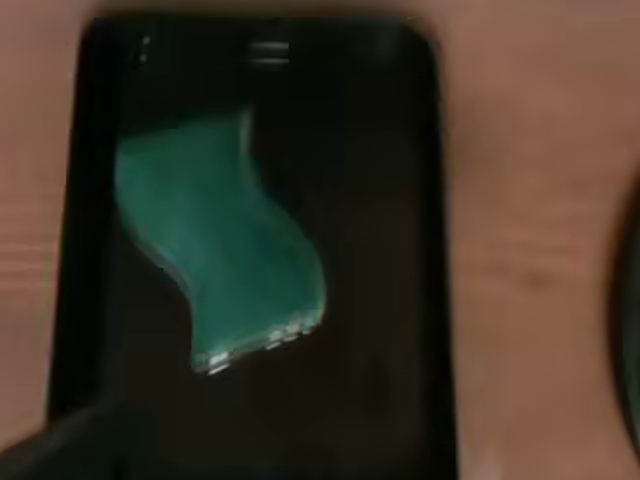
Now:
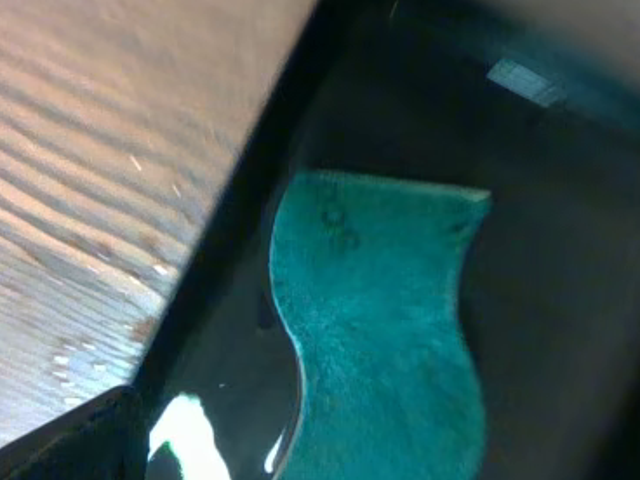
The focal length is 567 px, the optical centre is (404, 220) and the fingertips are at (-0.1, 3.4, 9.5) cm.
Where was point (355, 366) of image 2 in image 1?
[211, 253]
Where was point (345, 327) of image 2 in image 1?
[193, 231]
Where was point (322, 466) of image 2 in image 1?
[219, 329]
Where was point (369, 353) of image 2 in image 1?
[217, 241]
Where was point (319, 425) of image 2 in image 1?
[203, 301]
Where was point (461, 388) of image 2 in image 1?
[289, 234]
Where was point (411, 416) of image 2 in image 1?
[261, 268]
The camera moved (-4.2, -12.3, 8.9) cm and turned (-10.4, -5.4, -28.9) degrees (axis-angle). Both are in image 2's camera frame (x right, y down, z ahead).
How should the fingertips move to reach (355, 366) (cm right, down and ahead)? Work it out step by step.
In image 1: (211, 253)
Lens distortion: small
With the camera's turn undone = (211, 253) rotated by (10.4, 5.4, 28.9) degrees = (297, 70)
Shift in y = 70 − 366 = -296 px
Pixels from centre = 70 − 220 = -150 px
Depth = (focal length × move down − pixels from centre × move ahead) ÷ shift = (567 × (-12.3) − (-150) × 8.9) ÷ (-296) = (-6974.1 − (-1335)) ÷ (-296) = -5639.1 ÷ (-296) = 19.1 cm
Right of the camera = (x − centre x) × depth ÷ focal length = (355 − 404) × 19.1 ÷ 567 = -1.7 cm
Down from the camera = (y − centre y) × depth ÷ focal length = (366 − 220) × 19.1 ÷ 567 = 4.9 cm
From the fingertips = (right, down, depth) − fingertips = (-1.7, 4.9, 19.1) − (-0.1, 3.4, 9.5) = (-1.6, 1.5, 9.6) cm
If I closed now, would that point be between the fingertips? no
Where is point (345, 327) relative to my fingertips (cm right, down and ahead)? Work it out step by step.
In image 1: (193, 231)
Lens distortion: small
With the camera's turn undone = (193, 231) rotated by (10.4, 5.4, 28.9) degrees = (291, 42)
Shift in y = 42 − 327 = -285 px
Pixels from centre = 42 − 220 = -178 px
Depth = (focal length × move down − pixels from centre × move ahead) ÷ shift = (567 × (-12.3) − (-178) × 8.9) ÷ (-285) = (-6974.1 − (-1584.2)) ÷ (-285) = -5389.9 ÷ (-285) = 18.9 cm
Right of the camera = (x − centre x) × depth ÷ focal length = (345 − 404) × 18.9 ÷ 567 = -2.0 cm
Down from the camera = (y − centre y) × depth ÷ focal length = (327 − 220) × 18.9 ÷ 567 = 3.6 cm
From the fingertips = (right, down, depth) − fingertips = (-2.0, 3.6, 18.9) − (-0.1, 3.4, 9.5) = (-1.9, 0.2, 9.4) cm
If I closed now, would that point be between the fingertips? no
